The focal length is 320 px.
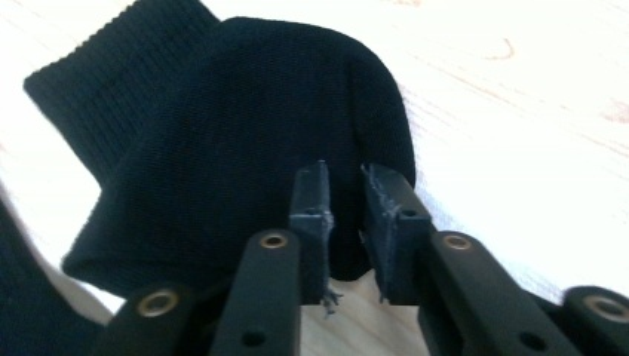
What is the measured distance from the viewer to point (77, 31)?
12.9 centimetres

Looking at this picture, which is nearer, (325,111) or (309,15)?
(325,111)

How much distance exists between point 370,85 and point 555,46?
8.5 centimetres

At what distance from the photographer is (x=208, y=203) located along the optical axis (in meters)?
0.099

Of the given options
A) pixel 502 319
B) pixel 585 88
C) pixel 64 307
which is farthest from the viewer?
pixel 585 88

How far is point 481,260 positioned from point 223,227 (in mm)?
70

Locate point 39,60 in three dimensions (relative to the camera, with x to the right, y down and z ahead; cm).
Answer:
(-10.8, -4.7, 12.6)

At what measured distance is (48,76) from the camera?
0.341ft

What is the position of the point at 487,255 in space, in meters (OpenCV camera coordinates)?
(0.036, 0.016, 0.065)

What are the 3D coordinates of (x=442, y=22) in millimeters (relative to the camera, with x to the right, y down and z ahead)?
(53, -64, 130)

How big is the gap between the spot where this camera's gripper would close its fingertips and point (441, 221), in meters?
0.037

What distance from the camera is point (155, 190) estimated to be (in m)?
0.097

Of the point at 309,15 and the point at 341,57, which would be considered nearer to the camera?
the point at 341,57

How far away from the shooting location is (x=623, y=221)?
0.369ft

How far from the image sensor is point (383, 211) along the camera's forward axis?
0.079m

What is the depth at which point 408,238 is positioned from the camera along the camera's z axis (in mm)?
75

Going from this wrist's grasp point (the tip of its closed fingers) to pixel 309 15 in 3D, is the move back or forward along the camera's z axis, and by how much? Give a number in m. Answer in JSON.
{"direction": "forward", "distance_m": 0.019}

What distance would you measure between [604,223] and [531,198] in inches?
1.02

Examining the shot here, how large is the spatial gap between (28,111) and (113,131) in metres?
0.043

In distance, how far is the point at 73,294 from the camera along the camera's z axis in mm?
101

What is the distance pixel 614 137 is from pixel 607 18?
5.2 centimetres

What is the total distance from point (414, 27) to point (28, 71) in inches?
6.00

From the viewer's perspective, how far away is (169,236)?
9.6cm

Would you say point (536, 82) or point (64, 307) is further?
point (536, 82)

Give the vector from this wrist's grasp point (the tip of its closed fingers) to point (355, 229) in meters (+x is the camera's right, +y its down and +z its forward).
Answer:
(0.003, 0.007, -0.017)

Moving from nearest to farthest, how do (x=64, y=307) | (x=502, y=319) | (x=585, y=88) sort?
(x=502, y=319) < (x=64, y=307) < (x=585, y=88)

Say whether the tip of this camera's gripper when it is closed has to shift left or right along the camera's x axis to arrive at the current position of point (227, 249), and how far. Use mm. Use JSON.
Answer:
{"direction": "left", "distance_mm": 35}
